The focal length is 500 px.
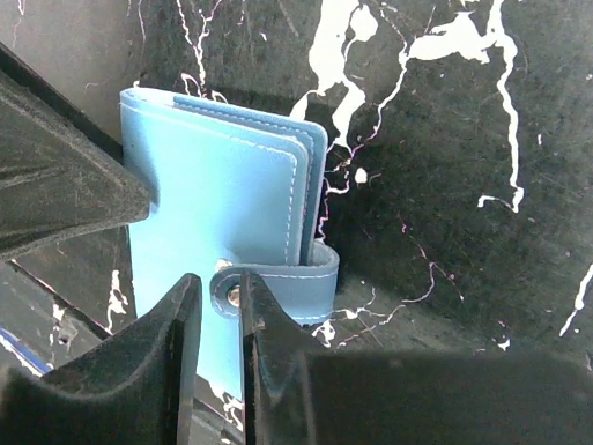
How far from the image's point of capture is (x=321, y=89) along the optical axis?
0.491 feet

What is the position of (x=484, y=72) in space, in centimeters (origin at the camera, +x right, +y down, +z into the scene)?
(4.6, -3.7, 12.9)

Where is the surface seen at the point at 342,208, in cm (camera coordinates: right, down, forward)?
(1.4, -0.4, 16.3)

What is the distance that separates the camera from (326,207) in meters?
0.165

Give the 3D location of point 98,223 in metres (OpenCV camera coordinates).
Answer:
(-0.065, 0.000, 0.159)

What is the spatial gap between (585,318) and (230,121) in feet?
0.372

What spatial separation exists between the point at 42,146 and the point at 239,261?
7.1 centimetres

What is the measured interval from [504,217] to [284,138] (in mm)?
64

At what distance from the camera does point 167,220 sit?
177 mm

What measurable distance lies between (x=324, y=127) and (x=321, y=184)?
1.9 centimetres

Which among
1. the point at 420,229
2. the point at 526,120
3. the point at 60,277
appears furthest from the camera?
the point at 60,277

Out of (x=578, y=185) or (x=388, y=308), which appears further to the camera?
(x=388, y=308)

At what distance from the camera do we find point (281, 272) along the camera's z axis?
0.154 m

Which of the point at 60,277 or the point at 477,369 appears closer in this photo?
the point at 477,369

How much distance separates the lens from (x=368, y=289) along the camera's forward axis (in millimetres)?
171

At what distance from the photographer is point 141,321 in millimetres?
100

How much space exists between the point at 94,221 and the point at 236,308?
0.054 metres

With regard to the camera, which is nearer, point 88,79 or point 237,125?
point 237,125

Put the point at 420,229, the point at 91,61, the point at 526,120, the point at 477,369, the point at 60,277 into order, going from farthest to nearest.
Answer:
1. the point at 60,277
2. the point at 91,61
3. the point at 420,229
4. the point at 526,120
5. the point at 477,369

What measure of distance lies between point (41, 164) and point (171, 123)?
4.2cm

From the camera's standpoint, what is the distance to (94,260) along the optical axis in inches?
9.27

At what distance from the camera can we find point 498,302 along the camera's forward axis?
0.153 meters

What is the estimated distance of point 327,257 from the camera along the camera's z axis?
16.3 cm
